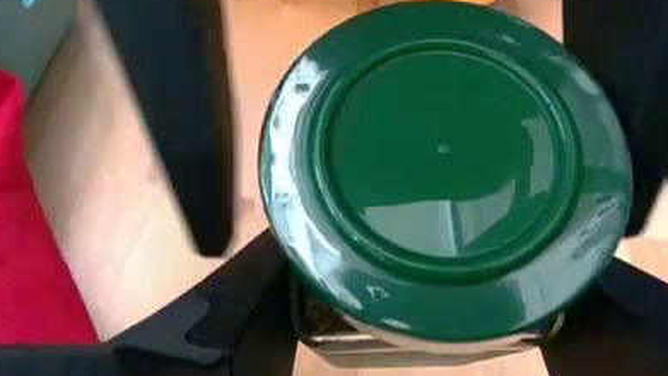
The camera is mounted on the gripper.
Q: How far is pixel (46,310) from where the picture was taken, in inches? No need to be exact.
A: 7 inches
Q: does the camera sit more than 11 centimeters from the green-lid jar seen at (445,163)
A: no
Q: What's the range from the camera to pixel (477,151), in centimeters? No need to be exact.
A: 6 centimeters
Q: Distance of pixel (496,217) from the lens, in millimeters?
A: 62 millimeters
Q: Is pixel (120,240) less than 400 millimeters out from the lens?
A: yes
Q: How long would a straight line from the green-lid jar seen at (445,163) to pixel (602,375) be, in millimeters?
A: 41 millimeters
